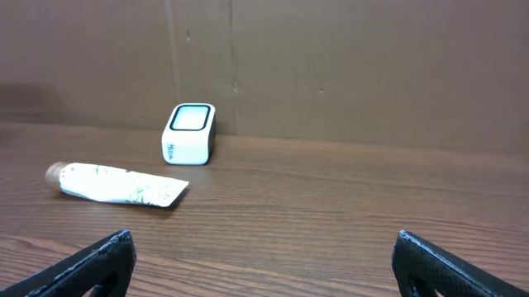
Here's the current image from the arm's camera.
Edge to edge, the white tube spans 5.3 cm.
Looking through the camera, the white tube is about 40.2 cm away.
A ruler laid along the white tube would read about 21.3 cm.
